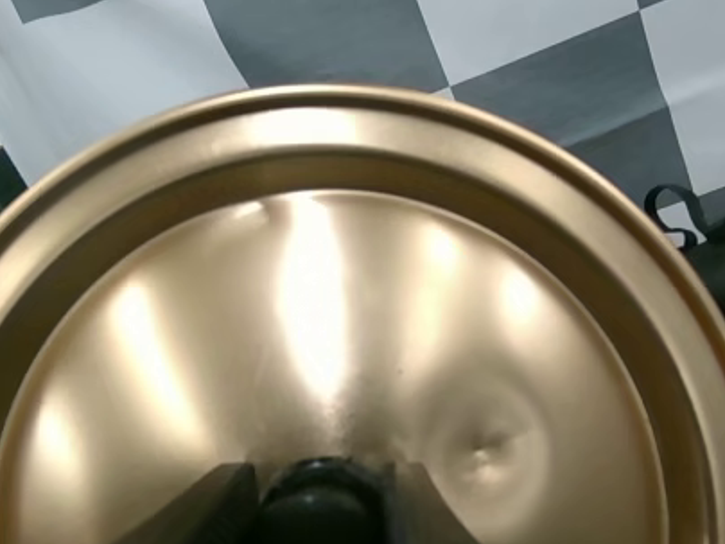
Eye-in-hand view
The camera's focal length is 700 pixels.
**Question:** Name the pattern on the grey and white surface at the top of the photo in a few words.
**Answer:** Checkered pattern

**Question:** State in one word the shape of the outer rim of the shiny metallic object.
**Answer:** Circular

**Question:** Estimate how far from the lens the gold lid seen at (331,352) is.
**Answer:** 146 millimetres

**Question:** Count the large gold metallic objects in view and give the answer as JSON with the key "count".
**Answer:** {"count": 1}

